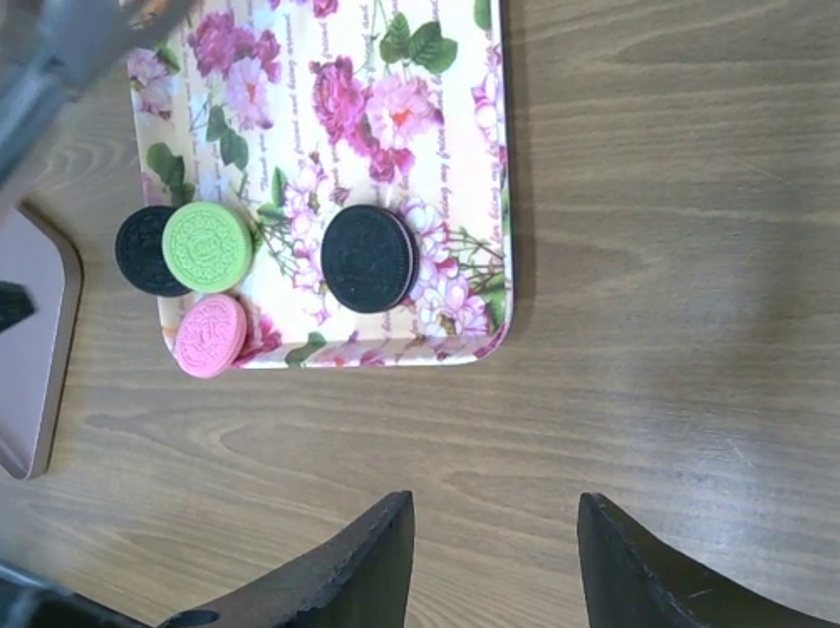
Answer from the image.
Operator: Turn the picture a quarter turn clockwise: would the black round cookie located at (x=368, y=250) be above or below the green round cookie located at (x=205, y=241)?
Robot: below
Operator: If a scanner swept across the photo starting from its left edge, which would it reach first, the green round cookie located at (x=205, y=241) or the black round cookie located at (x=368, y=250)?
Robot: the green round cookie
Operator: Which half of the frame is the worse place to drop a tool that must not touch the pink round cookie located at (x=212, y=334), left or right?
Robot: left
